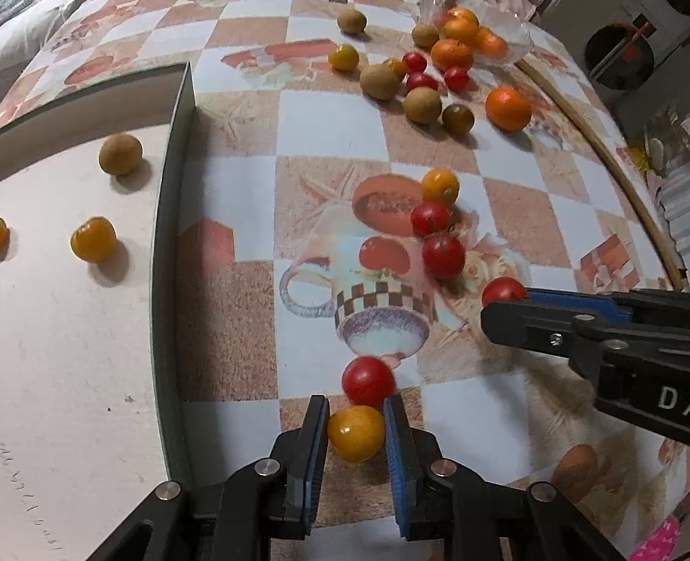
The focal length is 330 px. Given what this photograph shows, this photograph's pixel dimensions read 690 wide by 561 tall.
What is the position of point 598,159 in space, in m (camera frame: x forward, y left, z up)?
(0.263, -0.274, 0.145)

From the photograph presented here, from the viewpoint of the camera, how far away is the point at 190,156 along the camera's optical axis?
0.537 ft

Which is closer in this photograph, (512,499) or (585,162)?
(512,499)

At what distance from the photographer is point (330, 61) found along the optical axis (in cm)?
20.4

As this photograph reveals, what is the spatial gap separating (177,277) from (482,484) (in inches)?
5.76

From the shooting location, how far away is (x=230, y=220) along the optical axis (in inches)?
6.10

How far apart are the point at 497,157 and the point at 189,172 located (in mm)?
206

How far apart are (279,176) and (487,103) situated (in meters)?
0.18

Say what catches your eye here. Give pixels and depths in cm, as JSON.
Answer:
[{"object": "table", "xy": [248, 133], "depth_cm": 17.5}, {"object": "red tomato", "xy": [367, 382], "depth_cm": 12.5}, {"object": "yellow tomato", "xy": [355, 432], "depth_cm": 10.5}, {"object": "tray", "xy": [171, 256], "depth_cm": 13.5}]

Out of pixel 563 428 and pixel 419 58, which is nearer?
pixel 563 428

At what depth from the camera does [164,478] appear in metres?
0.11

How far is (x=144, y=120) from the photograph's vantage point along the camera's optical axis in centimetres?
16.5

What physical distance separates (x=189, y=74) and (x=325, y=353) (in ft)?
0.58

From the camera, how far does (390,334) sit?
0.15 metres

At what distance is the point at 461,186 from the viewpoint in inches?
7.60

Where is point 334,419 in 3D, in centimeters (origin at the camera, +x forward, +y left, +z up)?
(11.2, 0.4, -5.0)

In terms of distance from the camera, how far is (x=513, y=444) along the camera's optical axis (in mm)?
145

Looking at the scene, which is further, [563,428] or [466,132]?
[466,132]
